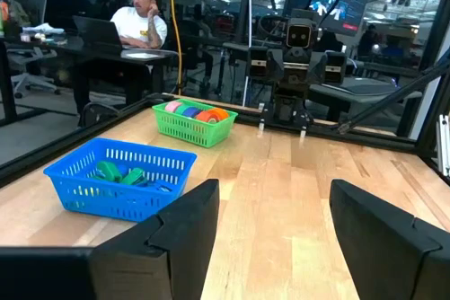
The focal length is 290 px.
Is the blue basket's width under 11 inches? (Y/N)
Y
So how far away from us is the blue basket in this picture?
13.1 inches
